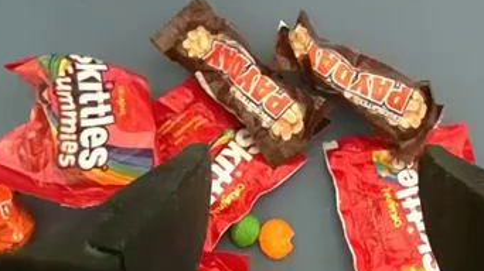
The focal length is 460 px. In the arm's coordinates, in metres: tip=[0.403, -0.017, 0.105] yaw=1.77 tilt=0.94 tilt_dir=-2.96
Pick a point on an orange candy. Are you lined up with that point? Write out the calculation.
Orange candy: at (278, 233)
Going straight down, the gripper lands at: (293, 260)
Error right in the picture ~ -0.006 m
Error up in the picture ~ 0.010 m
Picture right, in the arm's axes = (cos(yaw), sin(yaw)) = (cos(1.77), sin(1.77)) = (-0.198, 0.980)
Picture up, in the arm's axes = (-sin(yaw), cos(yaw)) = (-0.980, -0.198)
Move = error right * picture right + error up * picture up = -0.006 * (-0.198, 0.980) + 0.010 * (-0.980, -0.198) = (-0.009, -0.008) m
Goal = tip + move = (0.403, -0.017) + (-0.009, -0.008) = (0.394, -0.025) m
Distance to move = sqrt((-0.009)**2 + (-0.008)**2) = 0.012 m
Lined up (within 0.02 m)? 0.012 < 0.02, so yes
